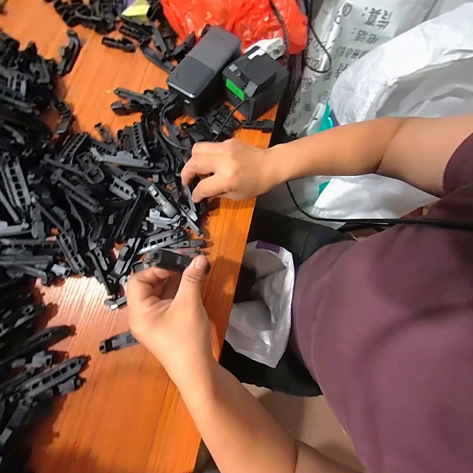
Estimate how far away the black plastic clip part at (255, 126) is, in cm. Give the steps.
Endpoints: (240, 126), (273, 126)
Real span ≈ 5.3 cm
Span in the image = 273 − 240 = 33 px
Focal length ≈ 210 px
Depth = focal length × real span ÷ span in the image = 210 × 5.3 ÷ 33 = 33.7 cm
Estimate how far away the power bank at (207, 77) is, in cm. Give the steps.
Endpoints: (241, 42), (183, 109)
Real span ≈ 13.4 cm
Span in the image = √((241 − 183)² + (109 − 42)²) = 89 px
Depth = focal length × real span ÷ span in the image = 210 × 13.4 ÷ 89 = 31.6 cm
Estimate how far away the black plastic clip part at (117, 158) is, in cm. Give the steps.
Endpoints: (92, 154), (149, 162)
Real span ≈ 7.7 cm
Span in the image = √((149 − 92)² + (162 − 154)²) = 58 px
Depth = focal length × real span ÷ span in the image = 210 × 7.7 ÷ 58 = 27.9 cm
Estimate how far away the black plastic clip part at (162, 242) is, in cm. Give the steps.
Endpoints: (138, 252), (187, 235)
Real span ≈ 7.0 cm
Span in the image = √((187 − 138)² + (252 − 235)²) = 52 px
Depth = focal length × real span ÷ span in the image = 210 × 7.0 ÷ 52 = 28.3 cm
